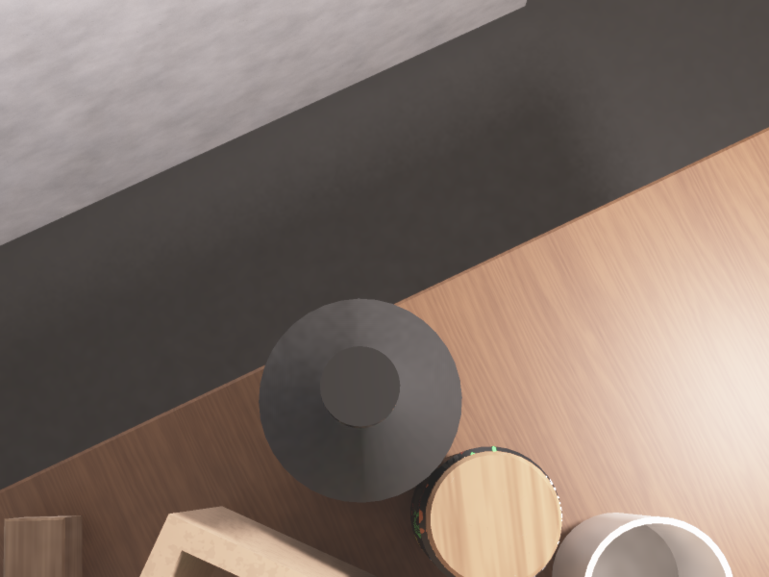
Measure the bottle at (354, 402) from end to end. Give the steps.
Actual size ≈ 8.6 cm
Edges: (269, 445), (450, 355)
Size in pixels = √((450 − 269)² + (445 − 355)²) = 202 px
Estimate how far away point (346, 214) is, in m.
1.451
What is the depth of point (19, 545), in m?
0.744
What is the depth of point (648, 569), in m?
0.791
